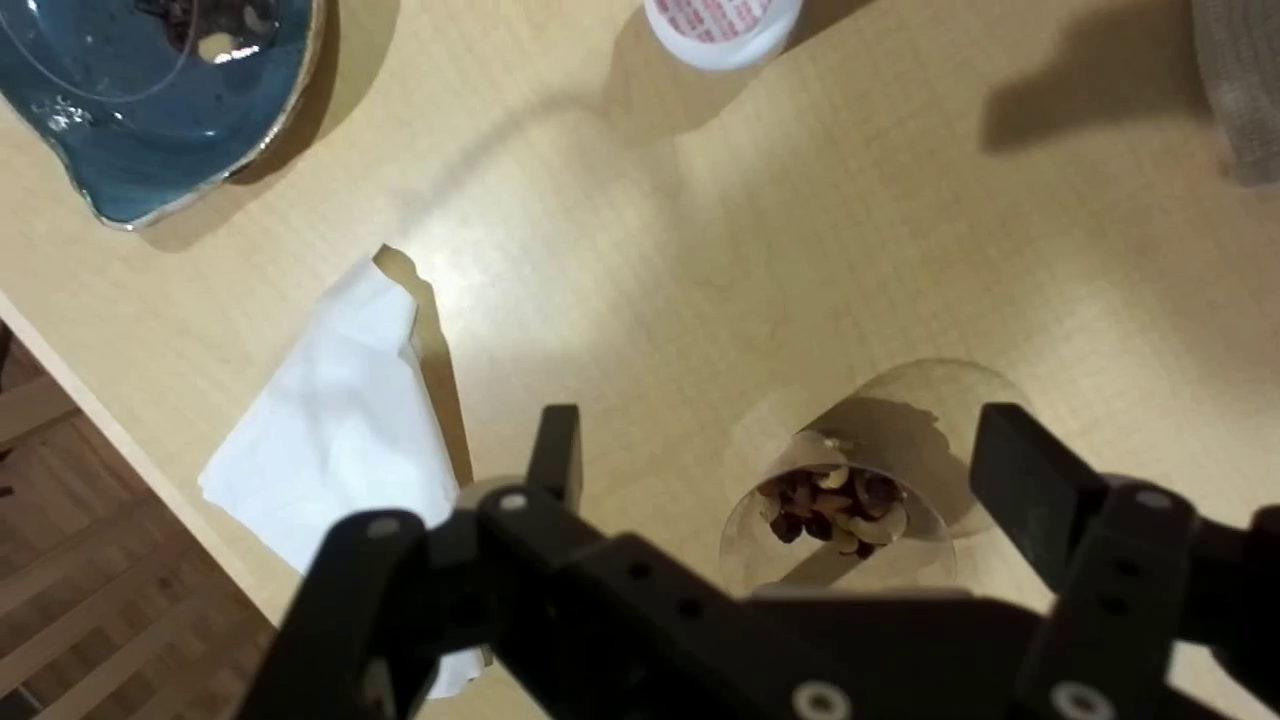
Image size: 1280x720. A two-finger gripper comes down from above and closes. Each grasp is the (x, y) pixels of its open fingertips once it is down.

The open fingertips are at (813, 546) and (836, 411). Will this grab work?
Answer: Yes

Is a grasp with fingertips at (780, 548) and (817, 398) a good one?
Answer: Yes

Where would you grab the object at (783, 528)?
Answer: [[739, 484], [926, 479]]

